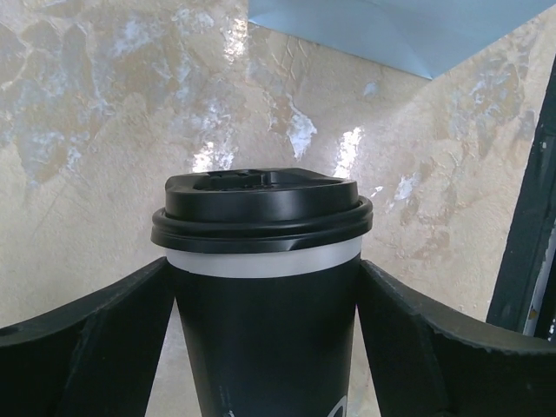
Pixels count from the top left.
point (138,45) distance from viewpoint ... 17.7cm
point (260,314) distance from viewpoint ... 10.6cm
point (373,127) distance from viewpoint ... 19.4cm
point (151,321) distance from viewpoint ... 11.8cm
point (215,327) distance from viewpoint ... 11.1cm
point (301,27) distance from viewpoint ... 17.7cm
